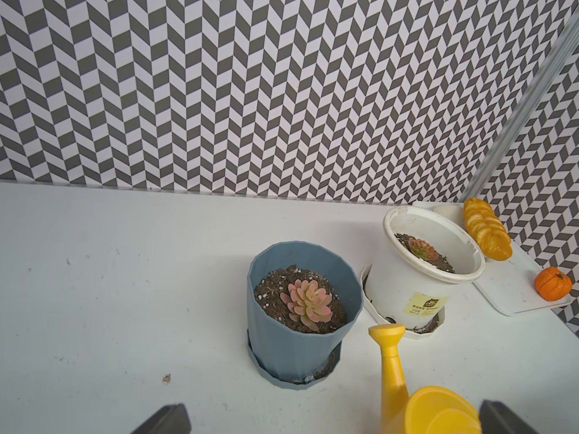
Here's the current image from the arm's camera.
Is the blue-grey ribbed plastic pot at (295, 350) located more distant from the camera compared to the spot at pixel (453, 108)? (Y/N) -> N
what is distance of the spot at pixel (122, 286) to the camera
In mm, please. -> Looks like 435 millimeters.
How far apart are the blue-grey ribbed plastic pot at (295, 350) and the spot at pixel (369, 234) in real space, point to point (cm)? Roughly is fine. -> ~42 centimeters
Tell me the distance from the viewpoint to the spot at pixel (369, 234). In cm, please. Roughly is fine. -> Estimated at 69 centimeters.
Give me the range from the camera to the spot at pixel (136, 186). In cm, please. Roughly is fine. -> 64 centimeters or so.
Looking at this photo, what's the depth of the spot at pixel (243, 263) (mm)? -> Its depth is about 530 millimeters.
